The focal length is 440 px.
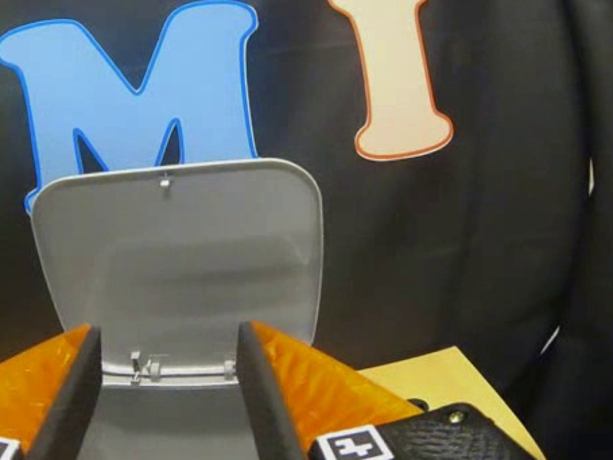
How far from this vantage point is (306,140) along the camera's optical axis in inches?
21.91

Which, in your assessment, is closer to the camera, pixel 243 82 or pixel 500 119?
pixel 243 82

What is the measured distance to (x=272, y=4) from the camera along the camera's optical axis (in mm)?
490

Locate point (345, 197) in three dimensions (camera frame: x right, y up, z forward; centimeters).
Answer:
(5.5, 4.8, 59.6)

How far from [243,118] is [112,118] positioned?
16.7cm

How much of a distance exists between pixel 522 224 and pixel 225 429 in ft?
1.95

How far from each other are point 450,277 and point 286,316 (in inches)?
18.09

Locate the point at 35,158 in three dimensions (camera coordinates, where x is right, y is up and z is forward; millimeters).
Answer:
(-343, 95, 465)

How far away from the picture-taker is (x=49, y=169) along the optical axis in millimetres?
474

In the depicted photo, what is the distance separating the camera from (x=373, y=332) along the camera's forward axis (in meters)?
0.69

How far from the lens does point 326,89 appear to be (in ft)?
1.78

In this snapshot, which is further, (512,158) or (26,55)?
(512,158)

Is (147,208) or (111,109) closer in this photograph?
(147,208)

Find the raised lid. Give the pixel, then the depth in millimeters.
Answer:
(181, 259), 266 millimeters

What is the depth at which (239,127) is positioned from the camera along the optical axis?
1.726 feet

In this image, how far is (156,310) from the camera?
282 mm

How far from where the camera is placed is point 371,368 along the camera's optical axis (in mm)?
713

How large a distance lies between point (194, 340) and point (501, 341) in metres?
0.69
